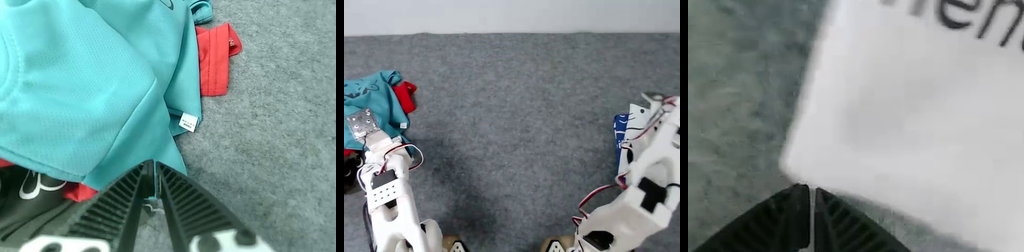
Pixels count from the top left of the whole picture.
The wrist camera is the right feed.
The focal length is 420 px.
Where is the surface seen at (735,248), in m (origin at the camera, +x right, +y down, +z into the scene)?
(-0.029, 0.029, 0.099)

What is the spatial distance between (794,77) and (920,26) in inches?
2.77

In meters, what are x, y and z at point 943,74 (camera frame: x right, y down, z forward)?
(0.027, -0.016, 0.130)

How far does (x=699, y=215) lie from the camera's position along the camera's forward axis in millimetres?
224

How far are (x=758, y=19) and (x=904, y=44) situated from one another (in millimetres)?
67

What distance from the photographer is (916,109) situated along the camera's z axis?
0.448ft

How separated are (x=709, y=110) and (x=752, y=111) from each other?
2.0 centimetres

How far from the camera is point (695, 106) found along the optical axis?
0.187 m

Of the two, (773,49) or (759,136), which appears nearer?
(773,49)

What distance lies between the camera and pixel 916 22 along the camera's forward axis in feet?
0.397

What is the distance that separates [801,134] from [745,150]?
0.220 feet

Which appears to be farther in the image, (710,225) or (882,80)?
(710,225)

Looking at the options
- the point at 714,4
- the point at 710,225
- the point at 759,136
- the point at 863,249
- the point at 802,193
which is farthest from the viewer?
the point at 710,225

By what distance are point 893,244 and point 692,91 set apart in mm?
122

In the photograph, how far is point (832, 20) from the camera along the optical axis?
0.123m

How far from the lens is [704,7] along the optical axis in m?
0.162

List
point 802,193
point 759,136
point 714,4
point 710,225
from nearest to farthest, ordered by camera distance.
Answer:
point 802,193
point 714,4
point 759,136
point 710,225

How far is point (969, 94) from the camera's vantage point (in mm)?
135

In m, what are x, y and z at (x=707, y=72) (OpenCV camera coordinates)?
(-0.064, -0.023, 0.177)

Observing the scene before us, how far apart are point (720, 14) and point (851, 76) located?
6.8cm

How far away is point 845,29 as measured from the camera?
0.123 meters

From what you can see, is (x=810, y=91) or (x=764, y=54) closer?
(x=810, y=91)

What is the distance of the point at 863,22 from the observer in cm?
12.2
